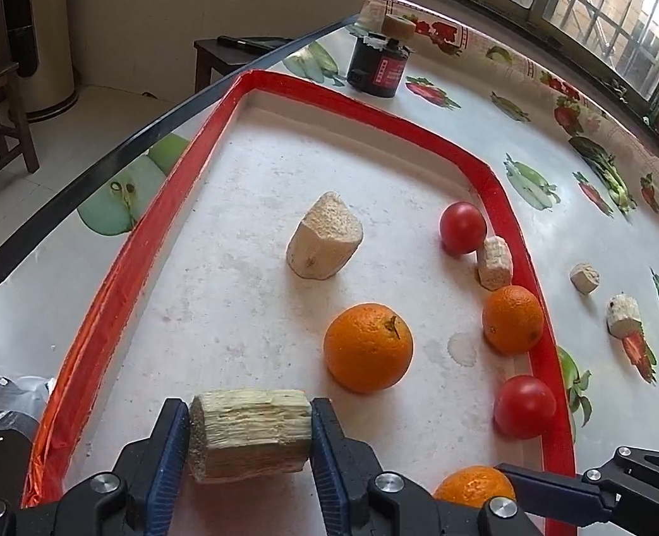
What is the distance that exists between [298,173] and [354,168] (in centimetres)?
4.6

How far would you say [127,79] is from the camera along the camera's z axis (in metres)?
1.63

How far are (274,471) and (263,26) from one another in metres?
1.63

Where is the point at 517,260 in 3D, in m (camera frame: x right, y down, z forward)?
(0.126, -0.008, 0.237)

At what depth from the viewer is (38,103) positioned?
134.8cm

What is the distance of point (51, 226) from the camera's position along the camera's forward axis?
161 mm

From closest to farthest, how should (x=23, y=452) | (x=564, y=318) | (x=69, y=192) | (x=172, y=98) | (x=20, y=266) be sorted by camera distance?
1. (x=23, y=452)
2. (x=20, y=266)
3. (x=69, y=192)
4. (x=564, y=318)
5. (x=172, y=98)

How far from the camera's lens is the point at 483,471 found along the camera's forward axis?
0.419ft

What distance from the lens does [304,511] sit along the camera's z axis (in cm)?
11.7

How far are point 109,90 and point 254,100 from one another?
1.95 metres

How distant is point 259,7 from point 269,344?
1571mm

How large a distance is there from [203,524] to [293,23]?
160.2 cm

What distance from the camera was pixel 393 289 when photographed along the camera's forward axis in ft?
0.66

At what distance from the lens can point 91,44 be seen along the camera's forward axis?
1471mm

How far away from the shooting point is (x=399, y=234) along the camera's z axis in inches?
9.19

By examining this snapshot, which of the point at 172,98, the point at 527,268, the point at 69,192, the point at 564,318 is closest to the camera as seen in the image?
the point at 69,192

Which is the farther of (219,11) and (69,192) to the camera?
(219,11)

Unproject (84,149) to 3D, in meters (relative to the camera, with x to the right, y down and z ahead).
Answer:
(-0.979, -0.526, 1.335)

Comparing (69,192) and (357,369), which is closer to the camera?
(357,369)

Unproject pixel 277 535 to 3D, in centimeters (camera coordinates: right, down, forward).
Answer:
(-1.3, 8.9, 10.8)

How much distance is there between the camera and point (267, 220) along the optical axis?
0.658 ft

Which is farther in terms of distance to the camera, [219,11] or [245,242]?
[219,11]

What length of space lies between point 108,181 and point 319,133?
0.16 meters
